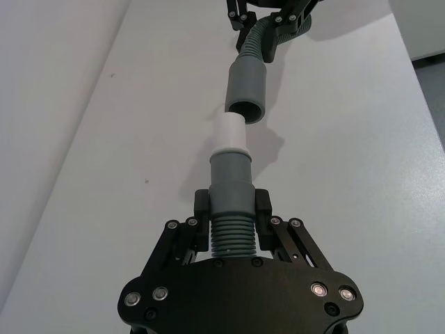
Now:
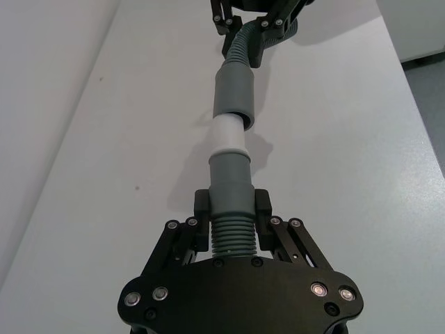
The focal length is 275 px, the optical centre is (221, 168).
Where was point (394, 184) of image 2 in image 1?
[402, 179]
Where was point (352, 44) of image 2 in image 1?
[363, 41]
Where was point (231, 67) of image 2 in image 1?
[245, 60]
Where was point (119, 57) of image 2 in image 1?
[131, 53]
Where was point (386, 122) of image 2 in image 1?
[395, 119]
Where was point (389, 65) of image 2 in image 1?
[399, 62]
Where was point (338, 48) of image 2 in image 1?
[349, 45]
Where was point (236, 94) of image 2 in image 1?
[250, 89]
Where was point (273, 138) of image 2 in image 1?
[283, 133]
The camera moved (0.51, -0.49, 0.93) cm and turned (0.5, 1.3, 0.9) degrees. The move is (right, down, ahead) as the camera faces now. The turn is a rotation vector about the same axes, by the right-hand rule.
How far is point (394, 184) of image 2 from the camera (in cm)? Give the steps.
Same point in image 1: (402, 179)
Lens distortion: small
Corrected for the turn = (402, 179) rotated by (-0.5, -1.3, -0.9) degrees = (393, 178)
Shift in y = 178 - 184 = -6 px, too small to triangulate
Estimated depth ≈ 26.7 cm
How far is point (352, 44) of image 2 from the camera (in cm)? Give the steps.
Same point in image 1: (363, 41)
Lens distortion: small
Corrected for the turn = (363, 41) rotated by (-0.5, -1.3, -0.9) degrees = (353, 43)
Shift in x = 353 - 352 = 1 px, too small to triangulate
Estimated depth ≈ 39.8 cm
